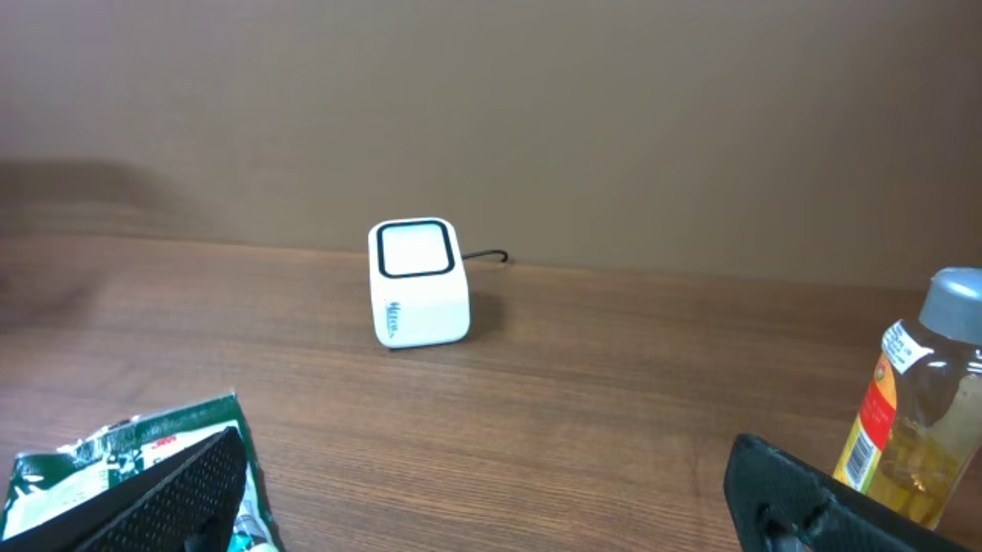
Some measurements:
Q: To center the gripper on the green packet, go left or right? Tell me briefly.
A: The green packet? left.
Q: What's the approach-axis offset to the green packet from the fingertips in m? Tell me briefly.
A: Roughly 0.17 m.
